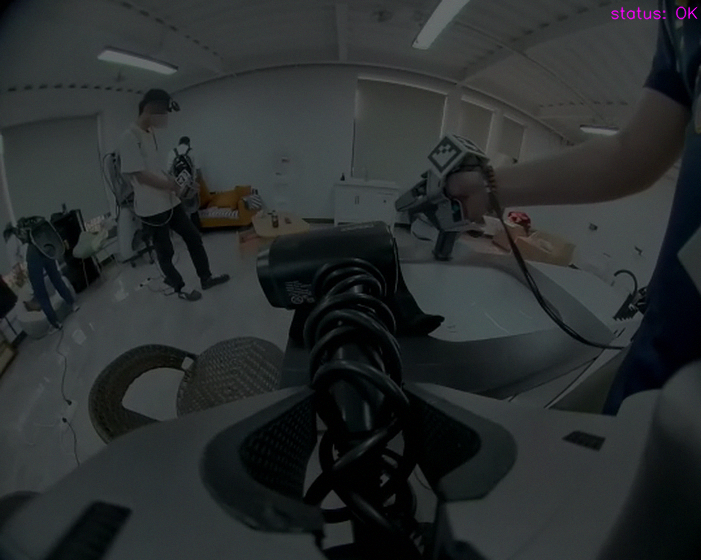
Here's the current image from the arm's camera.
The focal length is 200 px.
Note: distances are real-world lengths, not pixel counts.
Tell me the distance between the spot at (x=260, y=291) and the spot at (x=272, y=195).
2.41 metres
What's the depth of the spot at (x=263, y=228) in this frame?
1.79 metres
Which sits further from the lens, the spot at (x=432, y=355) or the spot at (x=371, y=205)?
the spot at (x=371, y=205)
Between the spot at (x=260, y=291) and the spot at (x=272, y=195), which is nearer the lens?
the spot at (x=260, y=291)
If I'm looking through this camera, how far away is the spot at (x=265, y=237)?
1.63 metres
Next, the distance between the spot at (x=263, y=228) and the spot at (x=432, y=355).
1.91 metres
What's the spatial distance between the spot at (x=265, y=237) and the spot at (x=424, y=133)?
3.36 metres
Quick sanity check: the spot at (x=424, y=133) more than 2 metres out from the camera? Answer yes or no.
yes
